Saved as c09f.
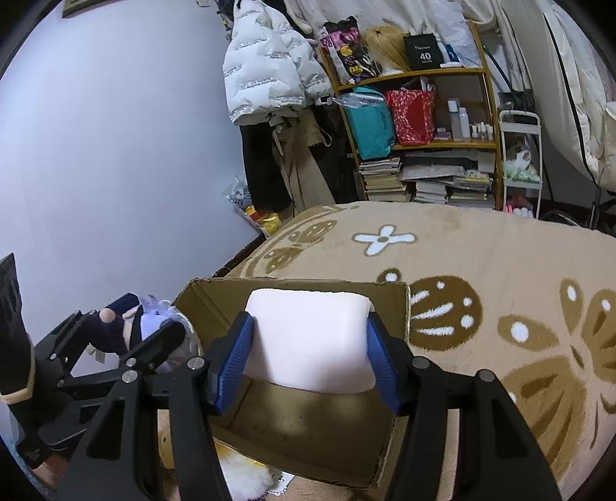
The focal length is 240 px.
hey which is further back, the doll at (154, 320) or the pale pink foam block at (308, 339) The doll
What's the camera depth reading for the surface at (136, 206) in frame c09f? 858 millimeters
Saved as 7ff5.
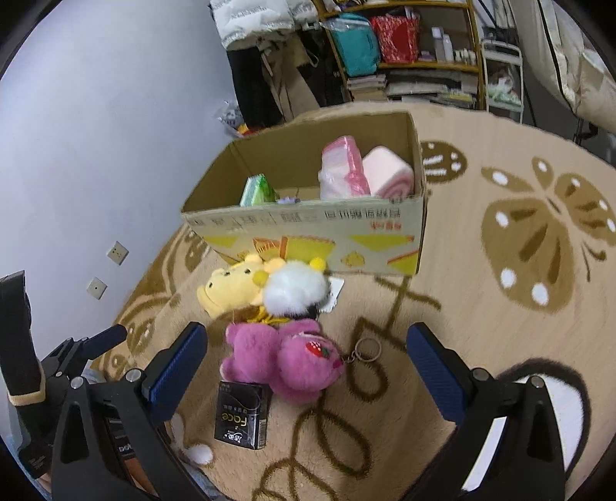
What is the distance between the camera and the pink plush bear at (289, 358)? 172 millimeters
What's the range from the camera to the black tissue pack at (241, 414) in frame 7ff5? 173 millimeters
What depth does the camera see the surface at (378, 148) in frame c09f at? 931 millimeters
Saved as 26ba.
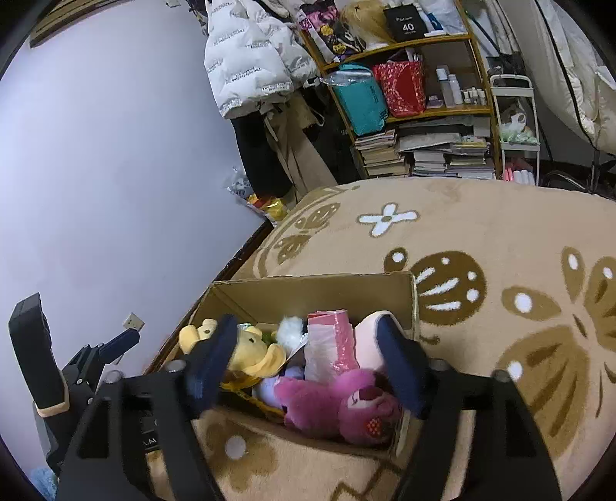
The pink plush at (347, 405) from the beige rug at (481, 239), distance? 292 millimeters
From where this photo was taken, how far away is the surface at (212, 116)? 1042 millimeters
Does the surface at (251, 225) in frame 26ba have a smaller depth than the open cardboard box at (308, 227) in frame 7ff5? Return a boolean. False
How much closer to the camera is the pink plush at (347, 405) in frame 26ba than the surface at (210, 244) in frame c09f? 1027 millimeters
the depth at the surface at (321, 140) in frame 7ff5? 269 millimeters
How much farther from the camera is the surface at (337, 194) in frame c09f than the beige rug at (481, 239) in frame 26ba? 901 millimeters
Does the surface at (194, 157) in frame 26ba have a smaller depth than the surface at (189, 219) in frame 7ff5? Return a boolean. False
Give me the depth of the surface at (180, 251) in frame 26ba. 1056 millimeters
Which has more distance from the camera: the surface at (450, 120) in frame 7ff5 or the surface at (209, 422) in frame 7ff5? The surface at (450, 120) in frame 7ff5
